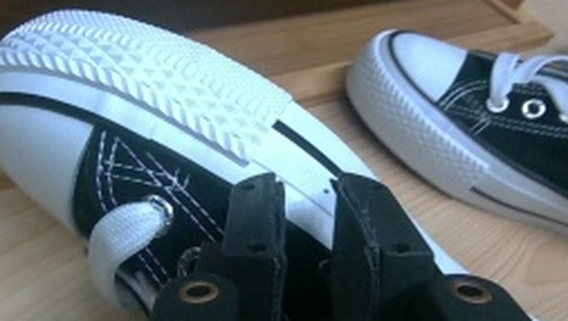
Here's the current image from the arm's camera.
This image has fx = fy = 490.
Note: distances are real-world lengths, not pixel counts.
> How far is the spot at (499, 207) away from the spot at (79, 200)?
203mm.
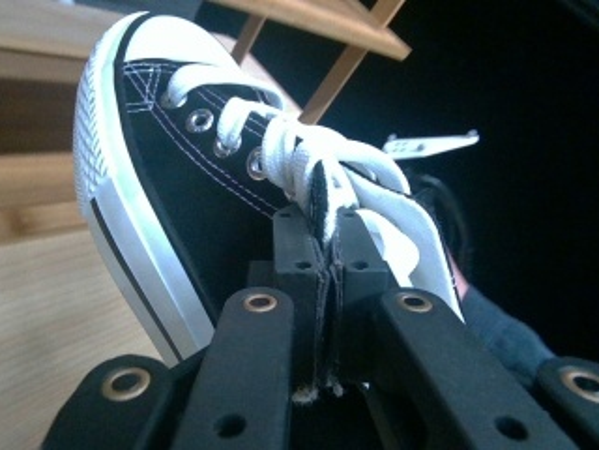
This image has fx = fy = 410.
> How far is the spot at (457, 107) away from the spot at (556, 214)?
382mm.
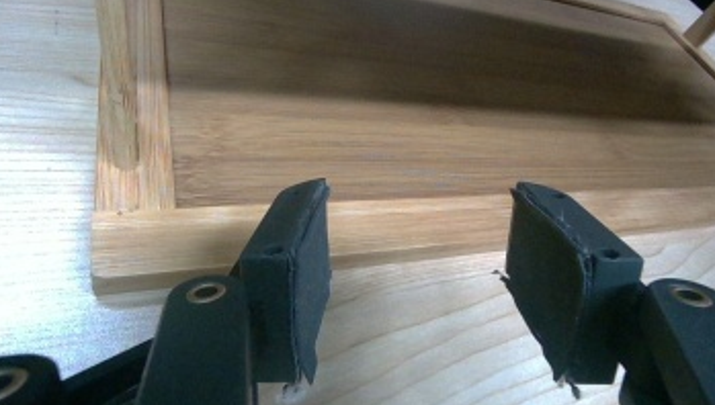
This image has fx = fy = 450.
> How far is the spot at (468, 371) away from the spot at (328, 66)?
138mm.
